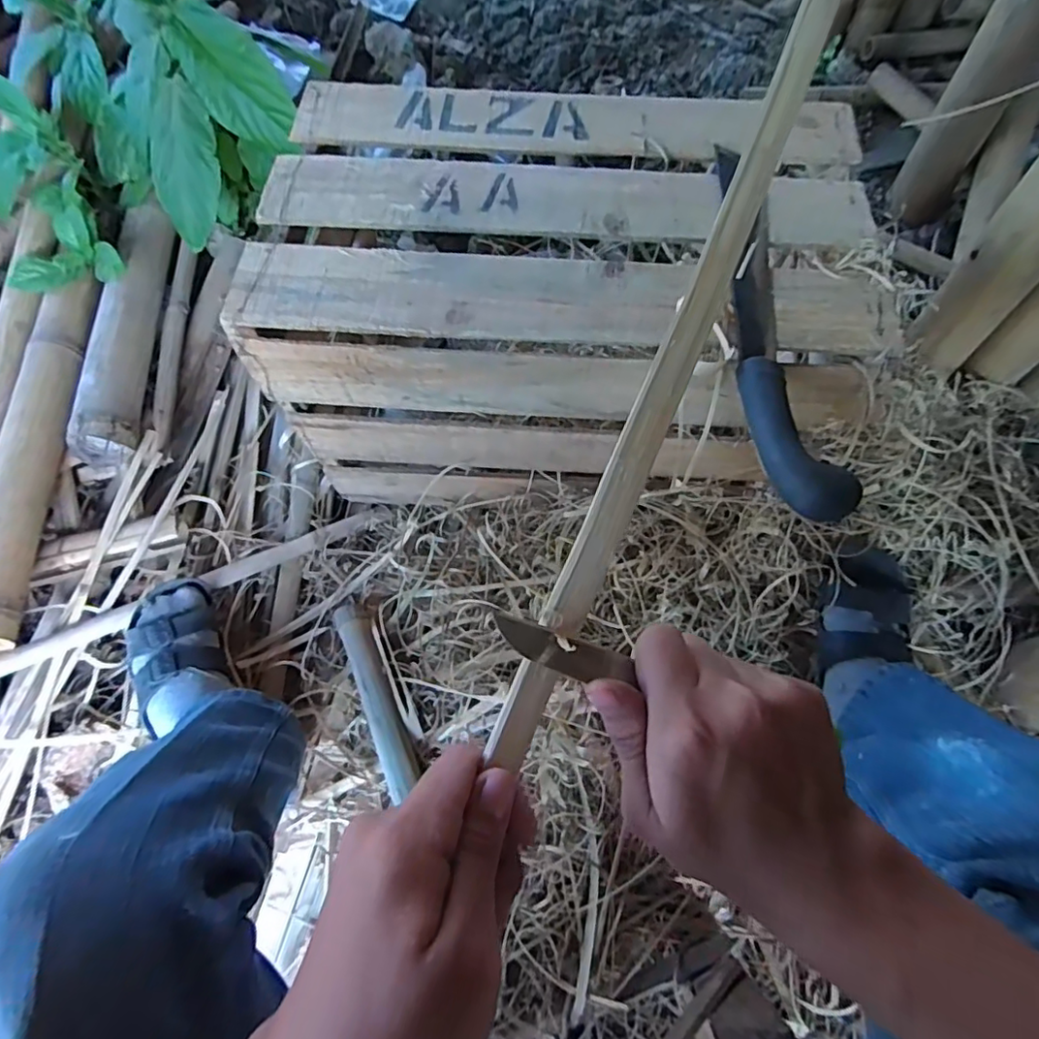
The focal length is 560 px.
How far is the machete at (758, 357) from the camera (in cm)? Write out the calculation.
Edge pixels: (716, 146), (841, 519)
Actual span ≈ 34.1 cm
Apparent span = √((841 − 716)² + (519 − 146)²) = 393 px
Depth = focal length × actual span ÷ apparent span = 560 × 34.1 ÷ 393 = 48.6 cm
